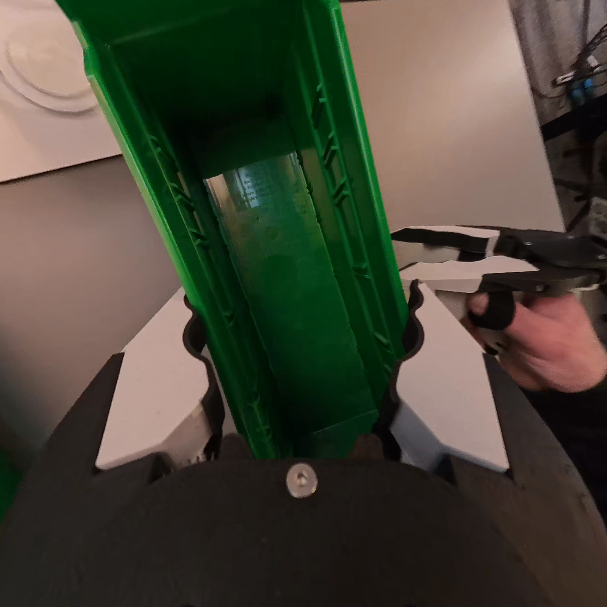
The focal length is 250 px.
**i need the depth for pixel (5, 266)
(in mm)**
232 millimeters

**Depth check: is pixel (197, 2) in front of pixel (325, 236) from the camera's point of view?**
Yes

**How much distance lies between pixel (5, 266) and pixel (197, 2), point to point? (in mm)**
274 millimeters

**Distance of pixel (427, 428) from the lens? (in mm)**
62 millimeters

